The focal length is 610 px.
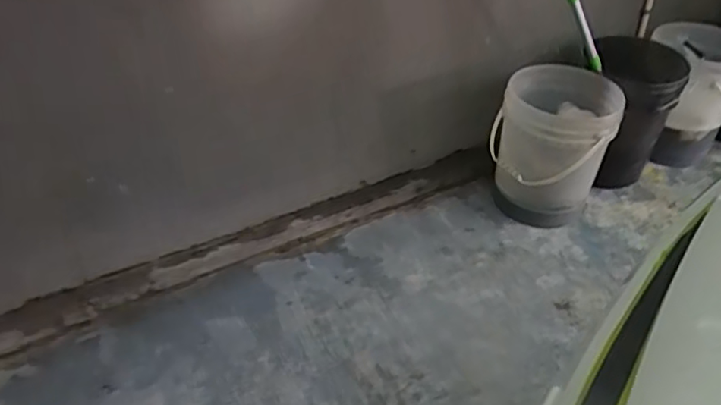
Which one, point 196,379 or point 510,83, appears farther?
point 510,83

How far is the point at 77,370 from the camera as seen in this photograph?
4.768 ft

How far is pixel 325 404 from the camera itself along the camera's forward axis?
1.38m

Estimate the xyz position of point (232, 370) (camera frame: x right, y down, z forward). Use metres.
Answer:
(-0.308, 0.404, 1.463)

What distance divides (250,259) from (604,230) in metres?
1.06

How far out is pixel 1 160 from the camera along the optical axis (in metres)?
1.50

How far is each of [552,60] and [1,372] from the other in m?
1.68

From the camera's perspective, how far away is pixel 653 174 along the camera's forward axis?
6.665 ft

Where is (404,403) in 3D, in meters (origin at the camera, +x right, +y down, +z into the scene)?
(0.100, 0.460, 1.387)

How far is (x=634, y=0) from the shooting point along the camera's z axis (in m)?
1.88

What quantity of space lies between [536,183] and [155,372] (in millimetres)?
1114

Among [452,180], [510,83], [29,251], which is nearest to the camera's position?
[29,251]

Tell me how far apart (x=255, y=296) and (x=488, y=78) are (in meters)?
0.93

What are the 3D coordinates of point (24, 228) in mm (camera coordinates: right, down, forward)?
(-849, 66, 1538)

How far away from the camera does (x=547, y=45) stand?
1735 millimetres

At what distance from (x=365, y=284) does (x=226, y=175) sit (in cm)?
49.3

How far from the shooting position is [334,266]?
5.708ft

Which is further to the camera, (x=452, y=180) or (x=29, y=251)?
(x=452, y=180)

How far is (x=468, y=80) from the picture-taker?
1.81 metres

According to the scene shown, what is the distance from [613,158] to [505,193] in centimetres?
35.2

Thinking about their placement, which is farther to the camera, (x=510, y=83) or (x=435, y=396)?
(x=510, y=83)

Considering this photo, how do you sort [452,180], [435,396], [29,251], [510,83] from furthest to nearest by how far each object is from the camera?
[452,180], [510,83], [29,251], [435,396]

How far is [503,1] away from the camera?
5.283 feet
